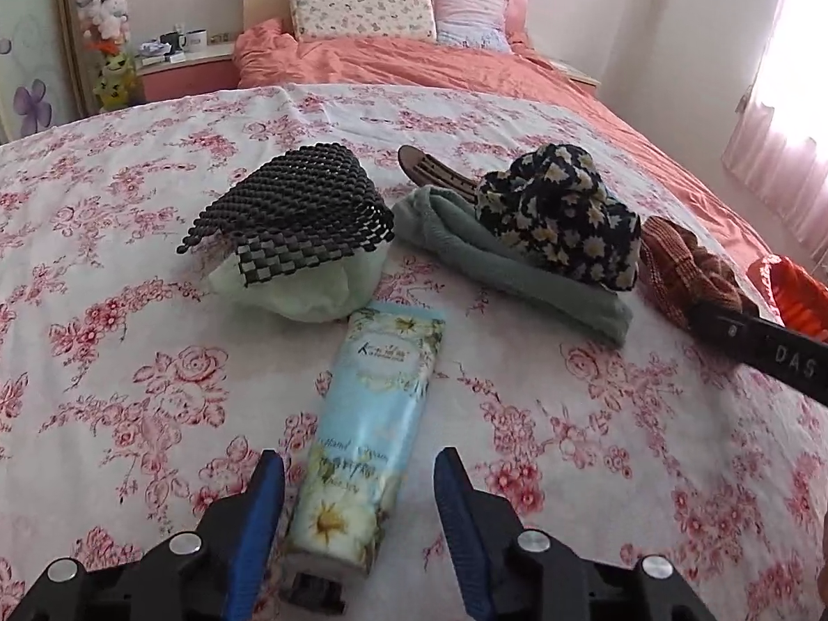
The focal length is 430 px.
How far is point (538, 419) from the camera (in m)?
0.147
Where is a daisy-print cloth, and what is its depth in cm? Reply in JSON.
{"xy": [563, 215], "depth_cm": 14.9}
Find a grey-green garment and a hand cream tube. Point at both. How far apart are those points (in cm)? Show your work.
Grey-green garment: pixel (503, 263), depth ≈ 17.0 cm
Hand cream tube: pixel (364, 438), depth ≈ 11.9 cm
Offset across the image ≈ 8.5 cm
Depth offset = 17.0 − 11.9 = 5.1 cm
Straight-line distance = √(offset across the image² + depth offset²) = √(8.5² + 5.1²) = 9.9 cm
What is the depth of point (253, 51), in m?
1.298
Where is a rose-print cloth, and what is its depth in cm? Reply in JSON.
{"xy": [16, 389], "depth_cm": 13.3}
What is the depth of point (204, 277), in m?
0.178
